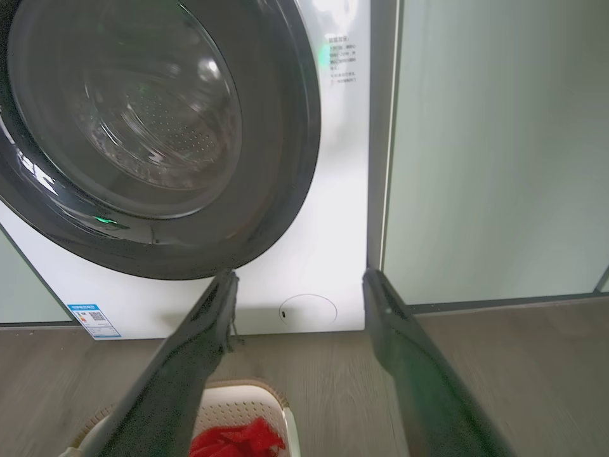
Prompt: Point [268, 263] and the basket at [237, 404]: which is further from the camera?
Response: It's point [268, 263].

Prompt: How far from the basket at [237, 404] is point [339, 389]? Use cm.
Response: It comes to 20.3 centimetres.

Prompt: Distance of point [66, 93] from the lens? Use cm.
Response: Somewhere near 38.7 centimetres.

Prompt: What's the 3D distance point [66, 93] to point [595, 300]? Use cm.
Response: Around 103.0 centimetres.

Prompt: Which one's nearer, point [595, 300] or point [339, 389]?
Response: Point [339, 389] is closer.

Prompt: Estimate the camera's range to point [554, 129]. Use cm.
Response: Looks like 42.3 centimetres.

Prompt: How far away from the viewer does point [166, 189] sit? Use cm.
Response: Around 45.9 centimetres.

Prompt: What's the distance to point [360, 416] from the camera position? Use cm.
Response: It's roughly 52.6 centimetres from the lens.

